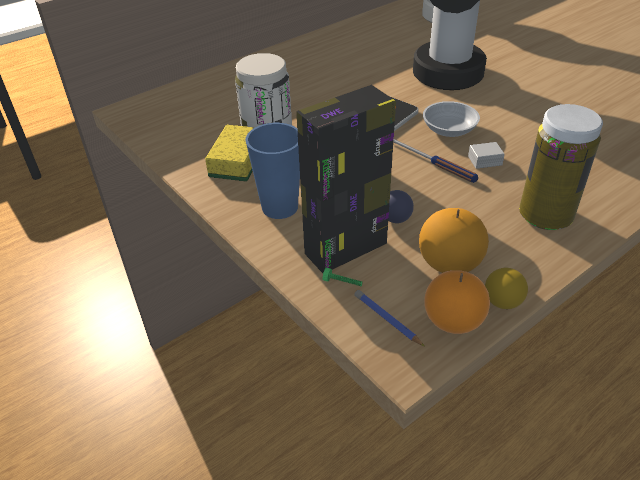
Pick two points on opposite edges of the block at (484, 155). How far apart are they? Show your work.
Physical size ≈ 4.4 cm
Edges: (469, 157), (503, 153)
Size in pixels = √((503 − 469)² + (157 − 153)²) = 34 px
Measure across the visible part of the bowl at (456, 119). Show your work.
Physical size ≈ 7.8 cm
Edges: (424, 119), (479, 119)
Size in pixels = 479 − 424 = 55 px
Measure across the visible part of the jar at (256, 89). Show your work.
Physical size ≈ 7.2 cm
Edges: (237, 91), (289, 88)
Size in pixels = √((289 − 237)² + (91 − 88)²) = 52 px
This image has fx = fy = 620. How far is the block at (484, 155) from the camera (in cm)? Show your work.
Distance = focal length × physical size / size in pixels = 620 × 4.4 / 34 = 80.2 cm
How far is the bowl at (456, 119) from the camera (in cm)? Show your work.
Distance = focal length × physical size / size in pixels = 620 × 7.8 / 55 = 87.9 cm
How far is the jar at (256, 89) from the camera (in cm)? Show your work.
Distance = focal length × physical size / size in pixels = 620 × 7.2 / 52 = 85.8 cm
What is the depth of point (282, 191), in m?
0.73
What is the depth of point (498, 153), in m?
0.82
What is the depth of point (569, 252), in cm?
70.7
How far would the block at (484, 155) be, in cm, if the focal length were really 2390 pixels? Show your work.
Distance = focal length × physical size / size in pixels = 2390 × 4.4 / 34 = 309.3 cm
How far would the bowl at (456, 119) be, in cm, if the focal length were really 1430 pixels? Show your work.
Distance = focal length × physical size / size in pixels = 1430 × 7.8 / 55 = 202.8 cm
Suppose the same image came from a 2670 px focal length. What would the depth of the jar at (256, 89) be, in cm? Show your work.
Distance = focal length × physical size / size in pixels = 2670 × 7.2 / 52 = 369.7 cm
